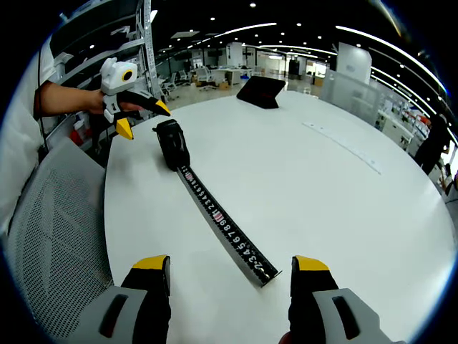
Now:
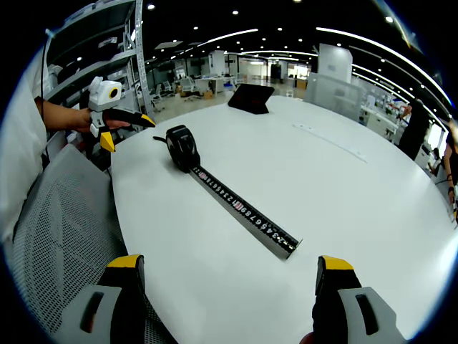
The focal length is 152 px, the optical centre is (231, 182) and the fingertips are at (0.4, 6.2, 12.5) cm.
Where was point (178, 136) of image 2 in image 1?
[167, 131]
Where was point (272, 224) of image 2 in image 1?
[251, 245]
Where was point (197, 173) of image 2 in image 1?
[184, 172]
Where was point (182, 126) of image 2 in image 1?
[173, 120]
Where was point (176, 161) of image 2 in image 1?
[165, 158]
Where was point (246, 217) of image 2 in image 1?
[224, 232]
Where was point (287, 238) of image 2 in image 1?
[266, 265]
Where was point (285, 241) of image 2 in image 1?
[263, 267]
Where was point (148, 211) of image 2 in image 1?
[131, 210]
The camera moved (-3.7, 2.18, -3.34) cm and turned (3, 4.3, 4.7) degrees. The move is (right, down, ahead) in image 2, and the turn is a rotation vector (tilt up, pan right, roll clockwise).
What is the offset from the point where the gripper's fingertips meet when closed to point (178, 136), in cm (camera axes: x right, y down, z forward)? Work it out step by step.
Match in image 1: (167, 131)
Lens distortion: too large to triangulate
Depth ≈ 26.4 cm
Right of the camera ≈ -9.9 cm
Down from the camera ≈ -8.6 cm
Offset = (right, down, depth) − fingertips = (-9.9, -8.6, 26.4) − (0.4, 6.2, 12.5) = (-10.3, -14.8, 13.9) cm
Between the fingers? no
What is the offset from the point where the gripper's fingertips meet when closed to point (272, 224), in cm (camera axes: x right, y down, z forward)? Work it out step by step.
Match in image 1: (251, 245)
Lens distortion: small
Without the rotation = (251, 245) rotated by (-3, -4.3, -4.7) degrees = (245, 253)
Shift in y = 253 − 224 = 29 px
Pixels from centre = 253 − 182 = 71 px
Depth = (focal length × move down − pixels from centre × move ahead) / shift = (152 × 2.18 − 71 × (-3.34)) / 29 = (331.36 − (-237.14)) / 29 = 568.5 / 29 = 19.6 cm
Right of the camera ≈ 5.6 cm
Down from the camera ≈ 5.8 cm
Offset = (right, down, depth) − fingertips = (5.6, 5.8, 19.6) − (0.4, 6.2, 12.5) = (5.2, -0.4, 7.1) cm
Between the fingers? no
